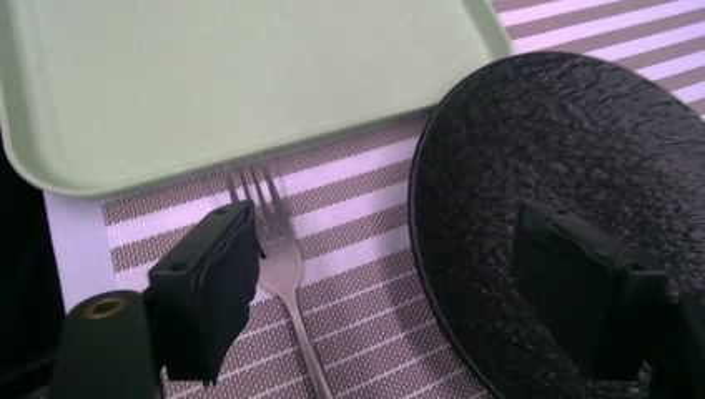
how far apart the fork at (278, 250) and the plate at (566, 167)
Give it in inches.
6.5 in
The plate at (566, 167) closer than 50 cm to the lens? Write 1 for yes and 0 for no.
1
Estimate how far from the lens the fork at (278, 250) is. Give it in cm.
17.1 cm
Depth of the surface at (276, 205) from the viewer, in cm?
17.8 cm
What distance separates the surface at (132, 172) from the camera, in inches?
6.7 in
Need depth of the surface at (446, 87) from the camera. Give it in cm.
21.7 cm
